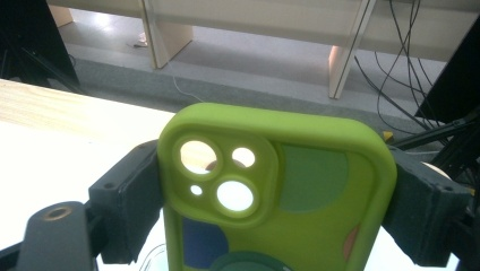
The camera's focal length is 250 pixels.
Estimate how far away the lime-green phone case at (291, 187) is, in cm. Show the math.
True span ~ 7.6 cm
Edges: (162, 187), (393, 187)
Span in the image = 393 - 162 = 231 px
Depth = focal length * true span / span in the image = 250 * 7.6 / 231 = 8.2 cm
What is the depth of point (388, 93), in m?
1.57
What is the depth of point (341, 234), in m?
0.08
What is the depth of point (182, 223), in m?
0.09
